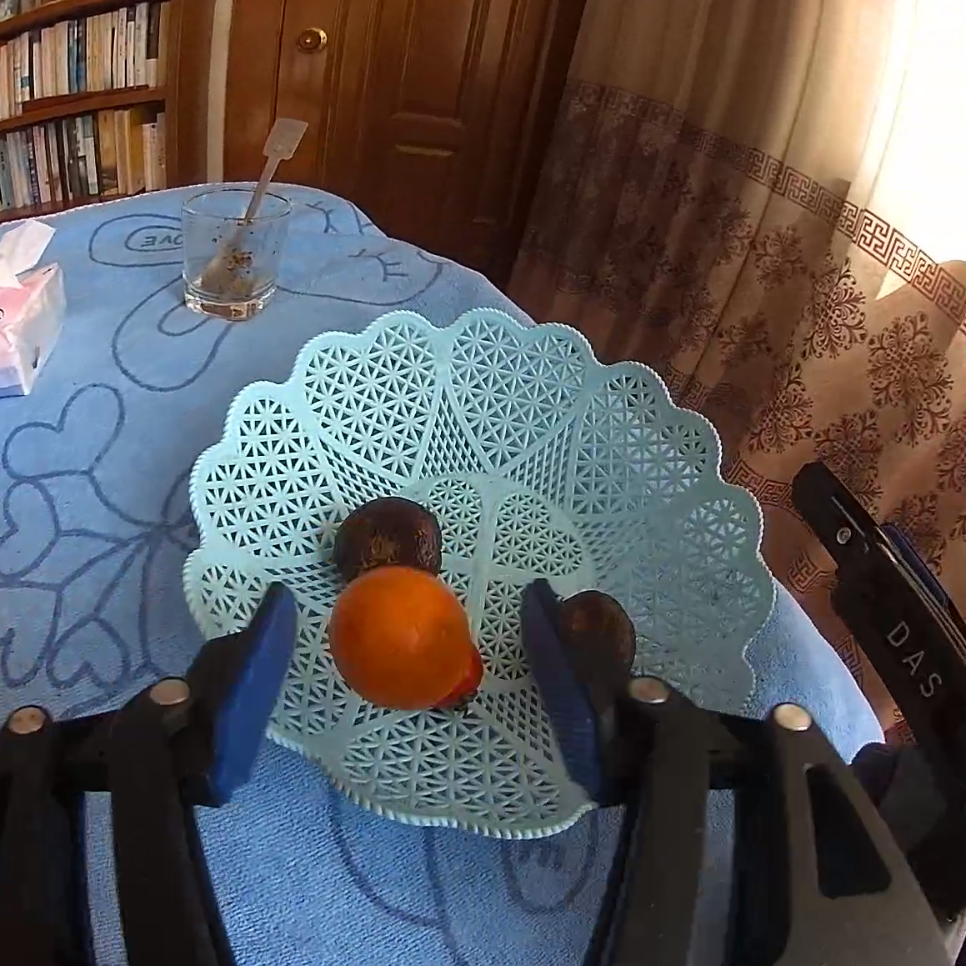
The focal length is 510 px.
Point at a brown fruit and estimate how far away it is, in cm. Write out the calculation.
Pixel: (392, 528)
Opposite edges: (335, 541), (440, 533)
Size in pixels = sqrt((440 - 335)**2 + (541 - 533)**2) = 105 px
Real size ~ 4.0 cm
Depth = focal length * real size / size in pixels = 510 * 4.0 / 105 = 19.4 cm
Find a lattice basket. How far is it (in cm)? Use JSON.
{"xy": [559, 464], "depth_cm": 24.1}
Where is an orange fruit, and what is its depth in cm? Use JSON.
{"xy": [402, 645], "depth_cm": 14.0}
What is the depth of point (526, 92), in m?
1.027
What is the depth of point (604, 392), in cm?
23.1
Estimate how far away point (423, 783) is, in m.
0.127
